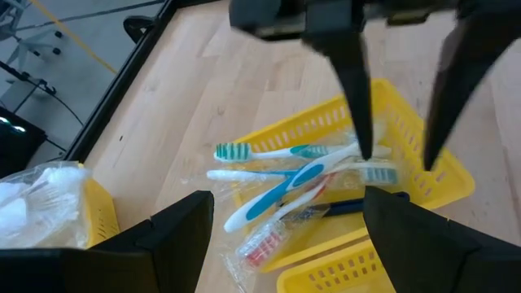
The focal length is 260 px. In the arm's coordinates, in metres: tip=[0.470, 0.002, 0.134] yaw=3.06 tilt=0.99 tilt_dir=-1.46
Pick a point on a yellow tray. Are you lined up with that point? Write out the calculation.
Yellow tray: pixel (436, 187)
Where the gripper would land if it went straight down: (312, 244)
Error right in the image ≈ 0.088 m
Error up in the image ≈ 0.035 m
Image right, in the arm's axes = (cos(yaw), sin(yaw)) = (cos(3.06), sin(3.06)) = (-0.997, 0.082)
Image up, in the arm's axes = (-sin(yaw), cos(yaw)) = (-0.082, -0.997)
Move = error right × image right + error up × image up = 0.088 × (-0.997, 0.082) + 0.035 × (-0.082, -0.997) = (-0.091, -0.028) m
New position = tip + move = (0.470, 0.002) + (-0.091, -0.028) = (0.379, -0.026) m
Distance to move = √((-0.091)² + (-0.028)²) = 0.095 m
Lined up (within 0.02 m)? 0.095 ≥ 0.02, so no
